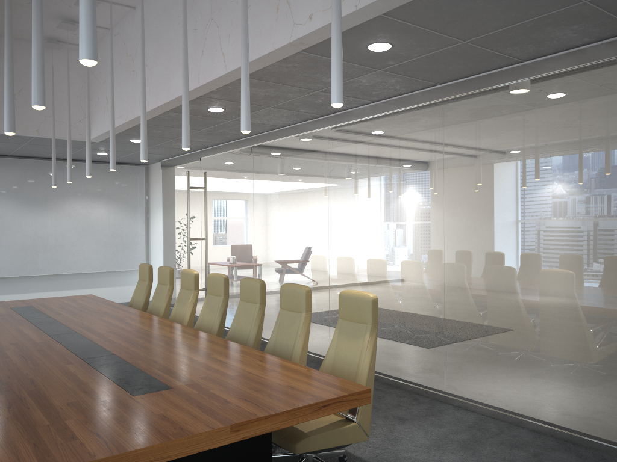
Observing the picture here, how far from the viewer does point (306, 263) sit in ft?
25.9

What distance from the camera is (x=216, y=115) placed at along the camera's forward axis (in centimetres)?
737

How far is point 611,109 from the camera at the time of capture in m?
4.48

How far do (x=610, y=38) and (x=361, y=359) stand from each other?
3364mm

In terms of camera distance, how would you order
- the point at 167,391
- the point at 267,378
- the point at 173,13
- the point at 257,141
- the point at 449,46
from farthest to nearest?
the point at 257,141 > the point at 173,13 > the point at 449,46 > the point at 267,378 > the point at 167,391

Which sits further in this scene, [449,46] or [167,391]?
[449,46]

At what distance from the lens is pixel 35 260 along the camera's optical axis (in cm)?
1138

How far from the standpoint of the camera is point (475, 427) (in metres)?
5.16

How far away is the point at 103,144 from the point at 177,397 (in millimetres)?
7518

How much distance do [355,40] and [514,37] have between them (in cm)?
131

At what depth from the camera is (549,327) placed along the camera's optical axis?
4.93 m

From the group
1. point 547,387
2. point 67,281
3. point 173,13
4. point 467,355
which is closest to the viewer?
point 547,387

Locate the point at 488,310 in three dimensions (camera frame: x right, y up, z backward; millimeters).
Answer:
(1838, -813, -5442)

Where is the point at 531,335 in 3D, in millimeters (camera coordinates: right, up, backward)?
(2116, -993, -5078)

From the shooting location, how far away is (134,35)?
7384 mm

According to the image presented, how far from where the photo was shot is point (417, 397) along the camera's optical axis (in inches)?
240

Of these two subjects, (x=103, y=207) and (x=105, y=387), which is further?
(x=103, y=207)

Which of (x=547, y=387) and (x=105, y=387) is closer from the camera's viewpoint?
(x=105, y=387)

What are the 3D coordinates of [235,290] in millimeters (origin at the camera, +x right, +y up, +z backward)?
(-1302, -1064, -9581)

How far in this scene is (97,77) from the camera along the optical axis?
8.79 m

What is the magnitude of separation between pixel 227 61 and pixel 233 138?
3.95m

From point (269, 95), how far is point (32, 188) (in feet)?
24.4

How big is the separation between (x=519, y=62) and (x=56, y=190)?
9972 mm
